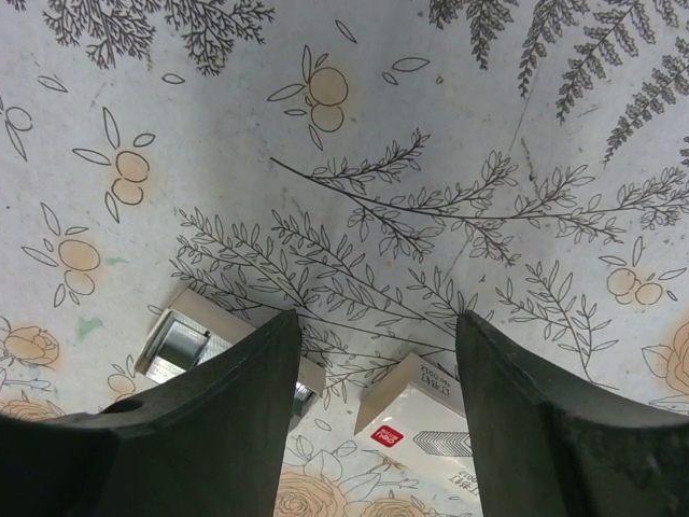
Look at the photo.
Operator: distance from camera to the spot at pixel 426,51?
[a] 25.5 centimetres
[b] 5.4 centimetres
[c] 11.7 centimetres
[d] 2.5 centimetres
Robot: [c]
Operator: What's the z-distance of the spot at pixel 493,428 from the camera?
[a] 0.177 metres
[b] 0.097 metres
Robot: [b]
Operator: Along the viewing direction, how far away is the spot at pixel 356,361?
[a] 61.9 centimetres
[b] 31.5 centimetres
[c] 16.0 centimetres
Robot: [c]
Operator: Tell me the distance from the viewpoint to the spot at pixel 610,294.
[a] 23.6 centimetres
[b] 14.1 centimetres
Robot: [b]
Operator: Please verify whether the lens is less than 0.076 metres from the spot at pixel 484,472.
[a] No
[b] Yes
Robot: [a]
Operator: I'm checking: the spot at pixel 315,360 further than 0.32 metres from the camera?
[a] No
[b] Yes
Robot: [a]
